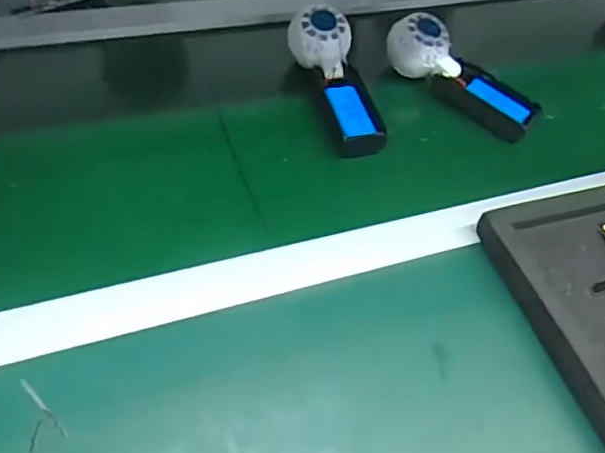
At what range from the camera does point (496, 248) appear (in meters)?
0.461

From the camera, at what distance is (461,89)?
1.920 feet

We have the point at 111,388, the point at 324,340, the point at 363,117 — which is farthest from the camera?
the point at 363,117

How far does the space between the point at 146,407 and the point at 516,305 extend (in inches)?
11.15

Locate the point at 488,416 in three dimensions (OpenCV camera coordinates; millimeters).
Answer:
(127, 130, 394)

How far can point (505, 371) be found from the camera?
1.352 ft

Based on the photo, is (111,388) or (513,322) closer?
(111,388)

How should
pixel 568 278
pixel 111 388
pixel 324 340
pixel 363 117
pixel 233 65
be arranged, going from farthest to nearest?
pixel 233 65
pixel 363 117
pixel 568 278
pixel 324 340
pixel 111 388

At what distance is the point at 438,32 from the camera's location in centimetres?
58.5

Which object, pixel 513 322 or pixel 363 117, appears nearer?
pixel 513 322

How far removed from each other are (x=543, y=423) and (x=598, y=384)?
0.046 meters

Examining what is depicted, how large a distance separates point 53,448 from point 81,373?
1.88 inches

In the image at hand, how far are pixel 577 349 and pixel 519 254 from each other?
8.1cm

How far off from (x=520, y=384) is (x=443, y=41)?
0.346m

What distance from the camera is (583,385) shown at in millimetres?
402

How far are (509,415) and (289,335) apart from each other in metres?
0.161

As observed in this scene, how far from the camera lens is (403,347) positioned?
16.23 inches

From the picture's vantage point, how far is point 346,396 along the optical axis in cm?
39.0

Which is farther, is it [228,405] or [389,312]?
[389,312]

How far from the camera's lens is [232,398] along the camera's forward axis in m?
0.383

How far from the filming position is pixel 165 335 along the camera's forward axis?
395mm

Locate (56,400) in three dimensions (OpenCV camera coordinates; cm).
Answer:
(-15.4, 10.9, 35.7)

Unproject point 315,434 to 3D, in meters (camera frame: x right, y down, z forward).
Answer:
(0.008, 0.135, 0.373)
